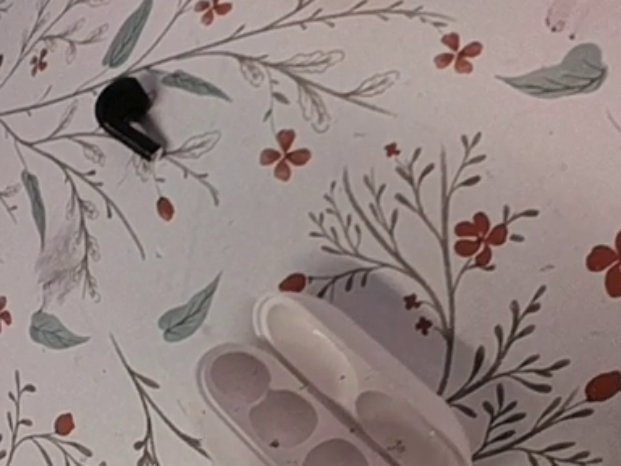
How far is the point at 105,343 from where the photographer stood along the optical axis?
16.8 cm

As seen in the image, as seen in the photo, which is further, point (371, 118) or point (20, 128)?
point (20, 128)

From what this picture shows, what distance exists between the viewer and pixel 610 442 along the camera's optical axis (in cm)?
10.9

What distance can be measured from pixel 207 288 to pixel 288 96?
5.9cm

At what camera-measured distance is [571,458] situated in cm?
11.2

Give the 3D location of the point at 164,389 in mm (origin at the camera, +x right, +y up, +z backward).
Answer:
(-44, -46, -157)

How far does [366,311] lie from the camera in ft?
0.447

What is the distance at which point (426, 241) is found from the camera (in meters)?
0.133

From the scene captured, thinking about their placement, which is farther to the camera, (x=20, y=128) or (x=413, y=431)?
(x=20, y=128)

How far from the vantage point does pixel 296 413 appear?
0.404 ft

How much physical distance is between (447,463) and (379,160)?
78mm

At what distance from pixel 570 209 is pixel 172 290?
11.2 cm

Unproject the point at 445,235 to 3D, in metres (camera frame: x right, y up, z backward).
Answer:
(0.033, 0.000, -0.132)

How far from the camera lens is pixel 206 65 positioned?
0.168m

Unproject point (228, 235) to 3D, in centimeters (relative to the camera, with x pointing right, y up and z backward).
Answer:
(-2.3, -0.1, -15.5)

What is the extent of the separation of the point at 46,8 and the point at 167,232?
5.12 inches

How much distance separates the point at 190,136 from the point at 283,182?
37mm

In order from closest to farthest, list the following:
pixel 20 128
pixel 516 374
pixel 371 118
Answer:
pixel 516 374 < pixel 371 118 < pixel 20 128

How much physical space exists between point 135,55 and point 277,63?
5.9cm

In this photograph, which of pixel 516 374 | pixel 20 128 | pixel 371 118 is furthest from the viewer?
pixel 20 128

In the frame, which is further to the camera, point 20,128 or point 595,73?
point 20,128

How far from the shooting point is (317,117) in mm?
150

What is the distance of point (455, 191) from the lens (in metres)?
0.132
